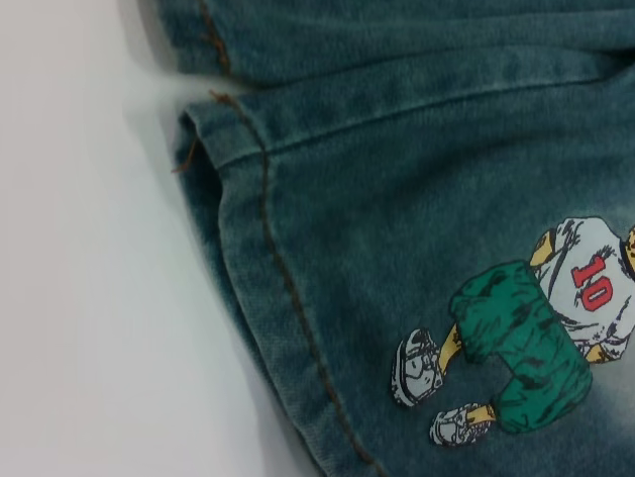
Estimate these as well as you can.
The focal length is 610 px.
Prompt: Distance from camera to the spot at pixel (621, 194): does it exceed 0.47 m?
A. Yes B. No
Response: B.

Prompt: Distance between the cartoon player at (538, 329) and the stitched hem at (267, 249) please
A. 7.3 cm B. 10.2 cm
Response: B.

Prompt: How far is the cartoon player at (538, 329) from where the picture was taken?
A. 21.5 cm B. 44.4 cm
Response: A.

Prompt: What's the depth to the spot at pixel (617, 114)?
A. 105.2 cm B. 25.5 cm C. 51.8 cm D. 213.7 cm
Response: B.

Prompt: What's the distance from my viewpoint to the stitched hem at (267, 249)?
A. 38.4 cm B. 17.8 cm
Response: B.

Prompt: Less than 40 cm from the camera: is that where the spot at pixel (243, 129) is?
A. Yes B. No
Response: A.

